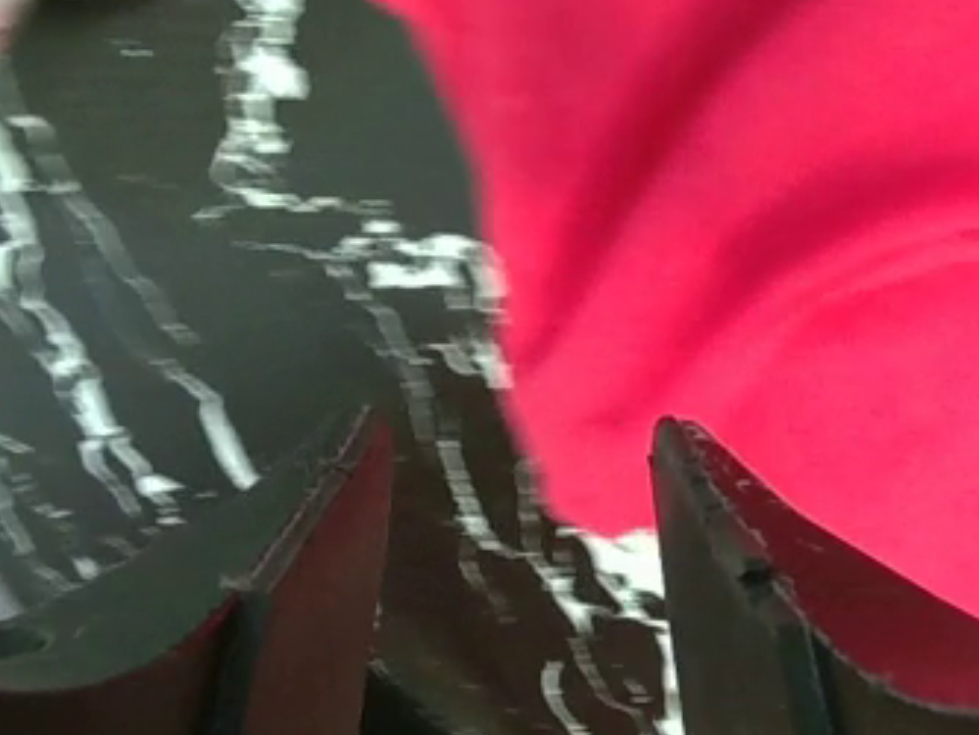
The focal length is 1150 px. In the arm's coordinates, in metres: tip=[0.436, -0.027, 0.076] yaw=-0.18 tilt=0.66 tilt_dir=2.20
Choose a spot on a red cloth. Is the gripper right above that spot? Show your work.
Red cloth: pixel (945, 22)
Where the gripper would land: (662, 313)
Gap right in the image ≈ 0.036 m
Gap up in the image ≈ 0.050 m
Image right, in the arm's axes = (cos(yaw), sin(yaw)) = (cos(-0.18), sin(-0.18)) = (0.984, -0.179)
Image up, in the arm's axes = (-sin(yaw), cos(yaw)) = (0.179, 0.984)
Move = gap right × image right + gap up × image up = 0.036 × (0.984, -0.179) + 0.050 × (0.179, 0.984) = (0.044, 0.043) m
Target = tip + move = (0.436, -0.027) + (0.044, 0.043) = (0.480, 0.016) m
Length of the move = √(0.044² + 0.043²) = 0.062 m
Lined up (within 0.02 m)? 0.062 ≥ 0.02, so no
